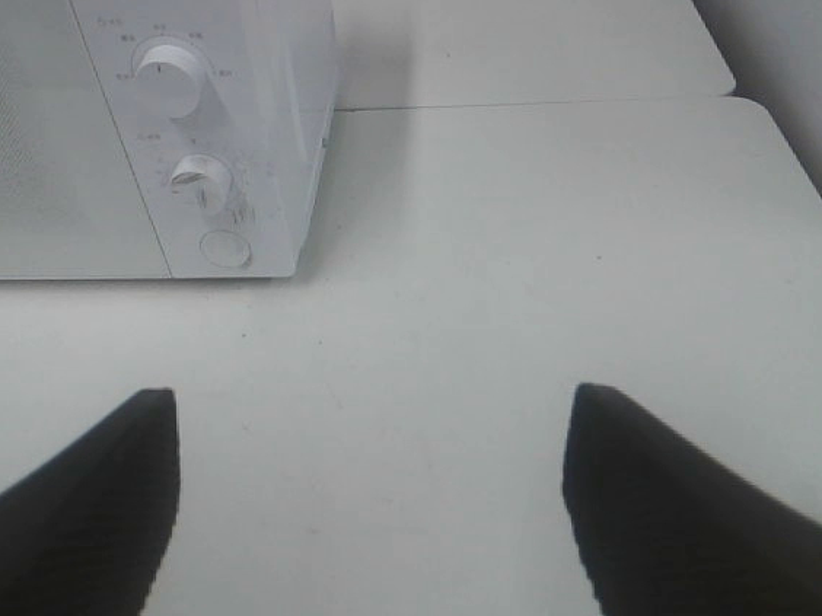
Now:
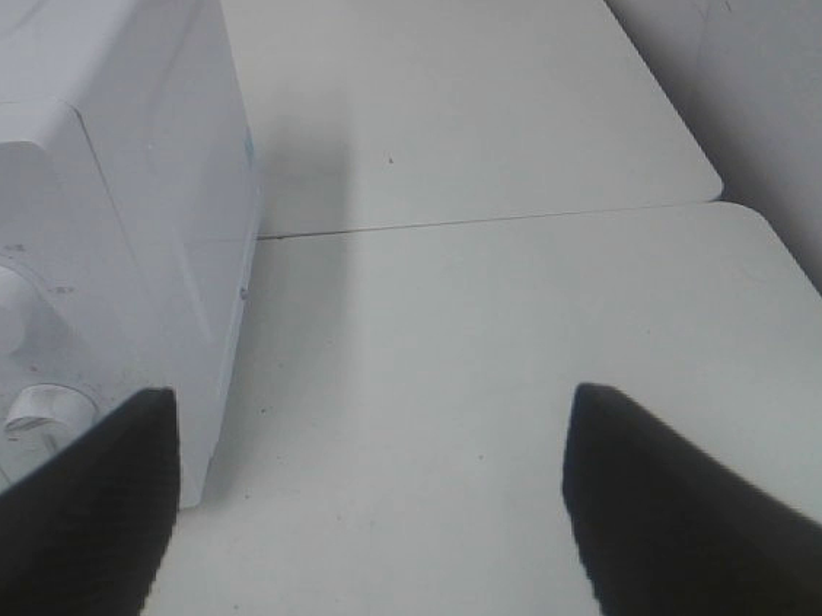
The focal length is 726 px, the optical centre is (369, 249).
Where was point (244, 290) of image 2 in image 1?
[325, 140]
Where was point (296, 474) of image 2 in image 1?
[365, 267]
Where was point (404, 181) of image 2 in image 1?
[460, 71]
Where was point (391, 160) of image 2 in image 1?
[449, 55]
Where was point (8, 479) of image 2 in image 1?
[157, 238]
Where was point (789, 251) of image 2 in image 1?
[786, 139]
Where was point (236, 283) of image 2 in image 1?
[321, 131]
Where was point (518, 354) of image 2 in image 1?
[546, 198]
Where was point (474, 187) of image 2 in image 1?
[520, 78]
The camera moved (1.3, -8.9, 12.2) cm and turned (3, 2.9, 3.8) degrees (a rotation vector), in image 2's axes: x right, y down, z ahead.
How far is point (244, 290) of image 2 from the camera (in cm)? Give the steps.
Same point in image 1: (325, 140)
Lens distortion: small
Without the rotation = (325, 140) rotated by (-3, -2.9, -3.8) degrees = (283, 183)
Shift in y = 183 − 290 = -107 px
Pixels from centre = 183 − 249 = -66 px
Depth = (focal length × move down − pixels from centre × move ahead) ÷ shift = (726 × (-8.9) − (-66) × 12.2) ÷ (-107) = (-6461.4 − (-805.2)) ÷ (-107) = -5656.2 ÷ (-107) = 52.9 cm
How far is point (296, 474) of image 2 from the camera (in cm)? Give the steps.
Same point in image 1: (365, 267)
Lens distortion: small
Without the rotation = (365, 267) rotated by (-3, -2.9, -3.8) degrees = (331, 307)
Shift in y = 307 − 474 = -167 px
Pixels from centre = 307 − 249 = 58 px
Depth = (focal length × move down − pixels from centre × move ahead) ÷ shift = (726 × (-8.9) − 58 × 12.2) ÷ (-167) = (-6461.4 − 707.6) ÷ (-167) = -7169 ÷ (-167) = 42.9 cm
